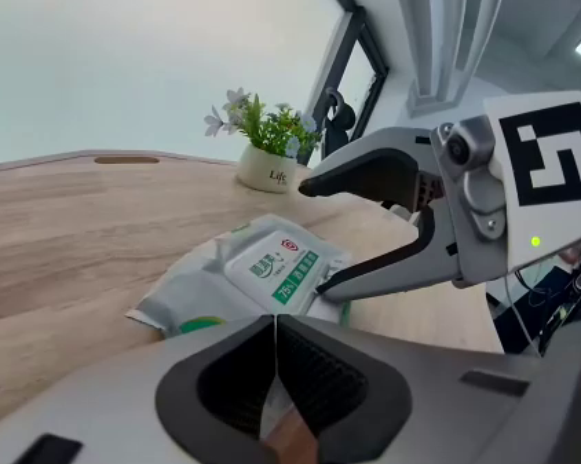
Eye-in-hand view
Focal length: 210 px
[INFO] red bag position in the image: No red bag in view
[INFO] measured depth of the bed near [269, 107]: Bed not visible
